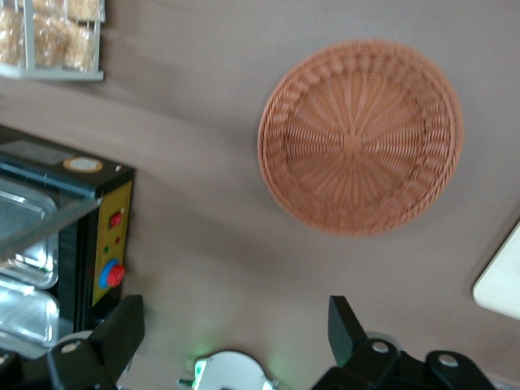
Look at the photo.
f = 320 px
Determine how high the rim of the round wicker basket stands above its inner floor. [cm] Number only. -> 4.6
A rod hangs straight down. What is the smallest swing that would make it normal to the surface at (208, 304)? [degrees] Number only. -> 0
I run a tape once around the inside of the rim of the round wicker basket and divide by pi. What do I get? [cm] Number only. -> 27.3
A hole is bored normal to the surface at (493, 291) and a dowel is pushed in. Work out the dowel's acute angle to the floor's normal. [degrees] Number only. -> 2
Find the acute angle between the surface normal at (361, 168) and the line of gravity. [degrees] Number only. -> 1
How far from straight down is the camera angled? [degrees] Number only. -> 22
